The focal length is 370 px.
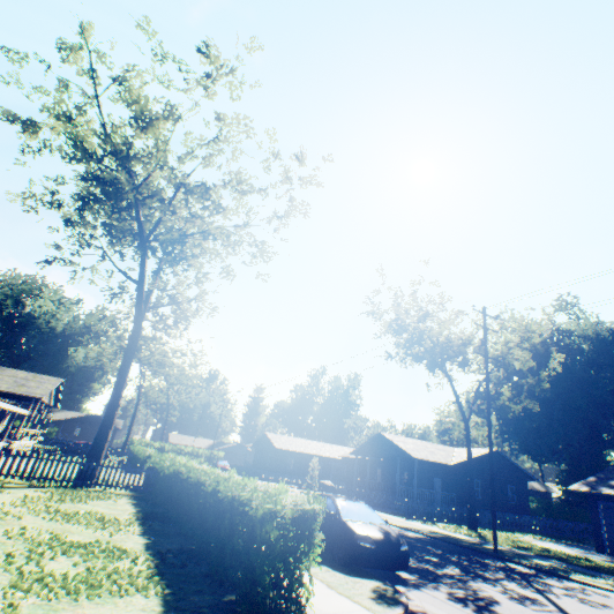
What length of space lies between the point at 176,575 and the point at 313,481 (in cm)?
3706

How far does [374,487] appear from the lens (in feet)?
138

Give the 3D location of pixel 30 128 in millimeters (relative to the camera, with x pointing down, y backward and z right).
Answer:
(-10307, -21974, -15772)

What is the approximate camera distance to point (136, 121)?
19.2 m

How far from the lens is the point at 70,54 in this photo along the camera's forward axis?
18471mm

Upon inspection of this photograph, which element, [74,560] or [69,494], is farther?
[69,494]

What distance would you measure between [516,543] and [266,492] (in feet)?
69.4

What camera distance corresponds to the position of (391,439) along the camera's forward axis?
36.9 meters

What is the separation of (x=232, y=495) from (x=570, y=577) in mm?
13379

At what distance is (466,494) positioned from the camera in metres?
34.8

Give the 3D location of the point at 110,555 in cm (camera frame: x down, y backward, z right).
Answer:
(535, -856, -420)

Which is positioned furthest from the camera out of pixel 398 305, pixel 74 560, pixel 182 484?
pixel 398 305

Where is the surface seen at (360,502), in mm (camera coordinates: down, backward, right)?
(6375, -12280, 1823)

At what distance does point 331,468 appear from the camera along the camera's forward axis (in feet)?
184

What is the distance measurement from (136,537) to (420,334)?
90.4 feet

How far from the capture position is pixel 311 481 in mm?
42419

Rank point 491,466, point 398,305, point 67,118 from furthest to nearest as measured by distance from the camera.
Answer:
point 398,305
point 67,118
point 491,466

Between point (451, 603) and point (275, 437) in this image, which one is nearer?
point (451, 603)

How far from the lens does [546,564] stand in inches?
589

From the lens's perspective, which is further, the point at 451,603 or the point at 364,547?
the point at 364,547

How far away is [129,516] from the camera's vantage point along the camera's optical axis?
13473mm

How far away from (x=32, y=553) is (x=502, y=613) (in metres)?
10.0

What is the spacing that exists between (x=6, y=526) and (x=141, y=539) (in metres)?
3.16
